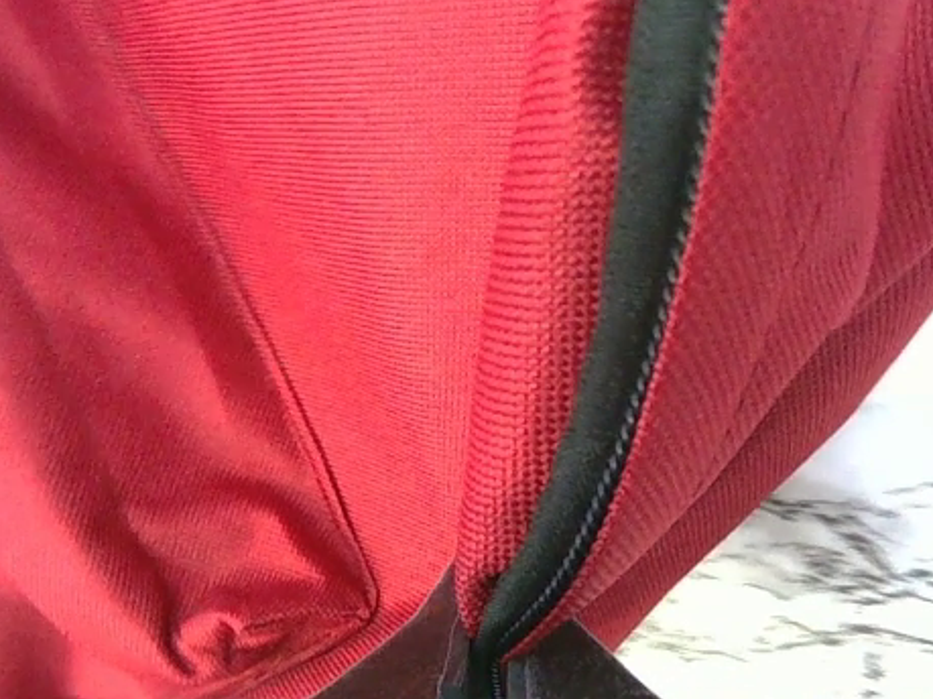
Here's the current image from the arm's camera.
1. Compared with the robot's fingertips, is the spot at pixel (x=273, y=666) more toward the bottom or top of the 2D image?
bottom
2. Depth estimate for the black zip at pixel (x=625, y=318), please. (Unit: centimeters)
8.5 cm
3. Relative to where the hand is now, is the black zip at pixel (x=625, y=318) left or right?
right
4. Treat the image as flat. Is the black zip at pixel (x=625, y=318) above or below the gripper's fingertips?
above
